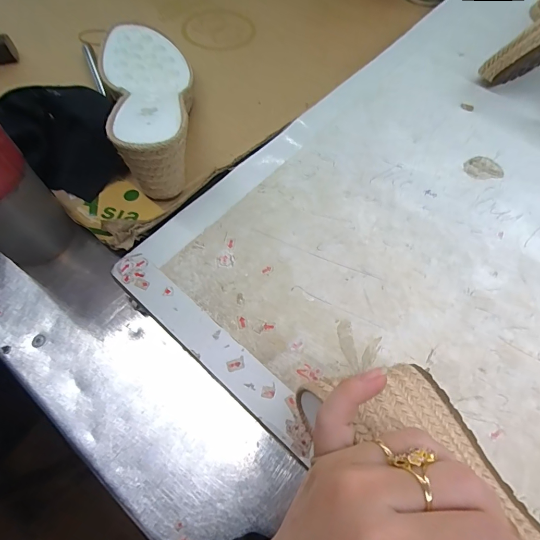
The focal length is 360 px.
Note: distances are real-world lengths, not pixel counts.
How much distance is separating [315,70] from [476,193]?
0.229 m

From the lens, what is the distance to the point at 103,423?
0.242m

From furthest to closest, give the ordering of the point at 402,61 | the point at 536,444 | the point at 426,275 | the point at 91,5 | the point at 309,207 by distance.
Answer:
the point at 91,5 → the point at 402,61 → the point at 309,207 → the point at 426,275 → the point at 536,444

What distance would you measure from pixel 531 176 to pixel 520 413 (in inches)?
8.01

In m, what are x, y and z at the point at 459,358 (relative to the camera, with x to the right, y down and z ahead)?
(0.127, 0.059, 0.242)

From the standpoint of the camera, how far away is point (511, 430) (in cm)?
22.2

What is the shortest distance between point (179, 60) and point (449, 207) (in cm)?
29.7

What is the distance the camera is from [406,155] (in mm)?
329

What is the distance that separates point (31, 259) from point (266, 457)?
9.53 inches

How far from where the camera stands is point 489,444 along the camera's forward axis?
0.218 meters

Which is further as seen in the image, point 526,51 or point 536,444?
point 526,51

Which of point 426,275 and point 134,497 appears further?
point 426,275

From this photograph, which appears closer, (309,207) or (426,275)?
(426,275)

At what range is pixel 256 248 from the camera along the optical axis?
0.284m

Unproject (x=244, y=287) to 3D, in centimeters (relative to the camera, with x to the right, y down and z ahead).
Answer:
(-1.9, 1.3, 26.8)

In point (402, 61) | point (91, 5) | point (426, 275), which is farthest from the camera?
point (91, 5)

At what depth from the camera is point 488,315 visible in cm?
25.7

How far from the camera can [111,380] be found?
25.5cm

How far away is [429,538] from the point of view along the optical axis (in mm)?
122

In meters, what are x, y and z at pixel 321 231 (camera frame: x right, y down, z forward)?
(0.042, -0.031, 0.292)

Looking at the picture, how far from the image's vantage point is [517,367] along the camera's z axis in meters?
0.239

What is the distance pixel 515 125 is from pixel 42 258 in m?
0.445

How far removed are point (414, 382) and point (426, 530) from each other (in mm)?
84
